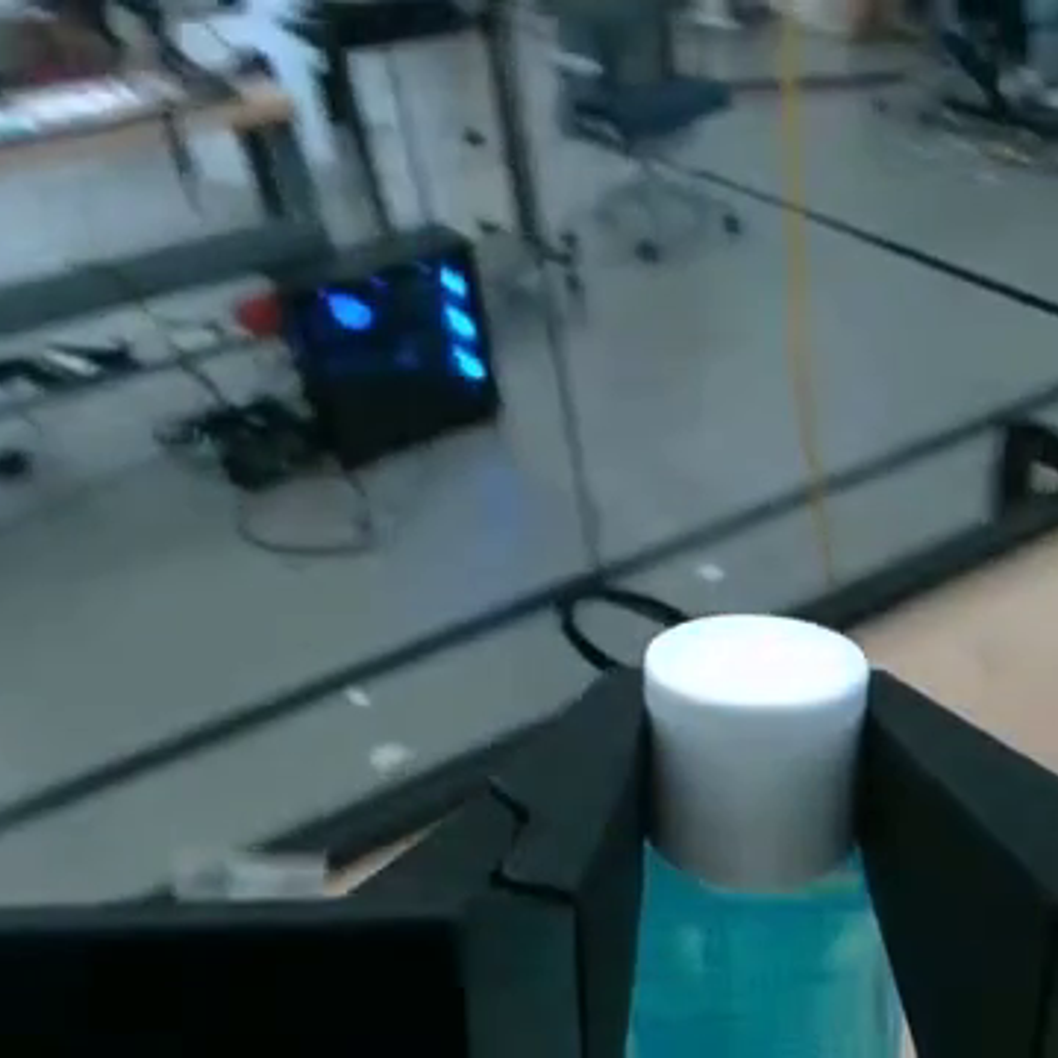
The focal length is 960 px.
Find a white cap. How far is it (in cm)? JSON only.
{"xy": [747, 771], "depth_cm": 9.1}
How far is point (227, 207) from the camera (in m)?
2.555
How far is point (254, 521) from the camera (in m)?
2.218
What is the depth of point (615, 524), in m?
2.084
